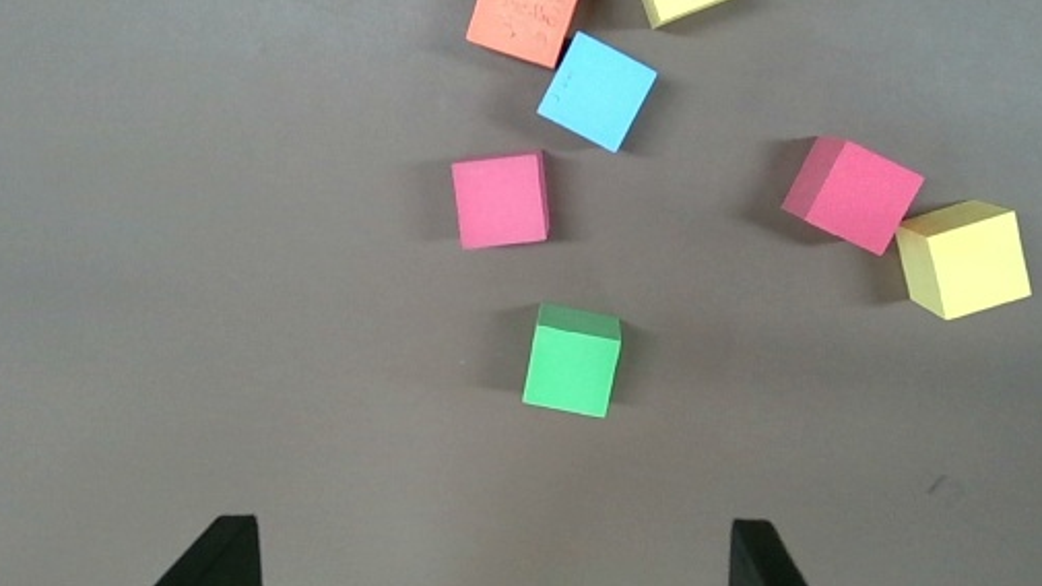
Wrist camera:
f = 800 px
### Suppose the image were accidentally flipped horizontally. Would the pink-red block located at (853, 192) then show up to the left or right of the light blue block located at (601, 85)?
Left.

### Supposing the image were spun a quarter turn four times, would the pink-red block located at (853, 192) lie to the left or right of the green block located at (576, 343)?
Right.

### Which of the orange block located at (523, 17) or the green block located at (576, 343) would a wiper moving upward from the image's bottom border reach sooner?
The green block.

